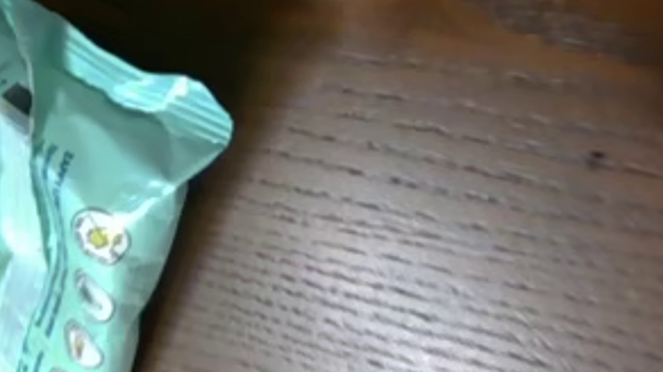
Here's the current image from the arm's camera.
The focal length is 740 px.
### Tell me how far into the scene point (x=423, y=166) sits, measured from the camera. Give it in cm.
15.2

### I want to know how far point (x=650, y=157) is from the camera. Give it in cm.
13.9

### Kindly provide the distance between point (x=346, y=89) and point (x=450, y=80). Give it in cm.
2.0

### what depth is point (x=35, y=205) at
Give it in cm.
15.2

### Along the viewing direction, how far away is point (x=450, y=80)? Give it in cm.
14.6

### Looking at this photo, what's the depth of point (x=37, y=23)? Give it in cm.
14.0

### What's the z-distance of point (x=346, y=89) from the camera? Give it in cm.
15.3

